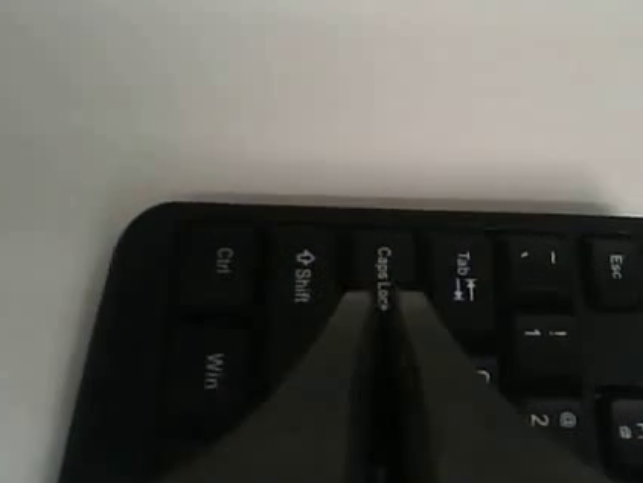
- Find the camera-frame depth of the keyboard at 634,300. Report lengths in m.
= 0.178
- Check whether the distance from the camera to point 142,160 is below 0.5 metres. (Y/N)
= Y
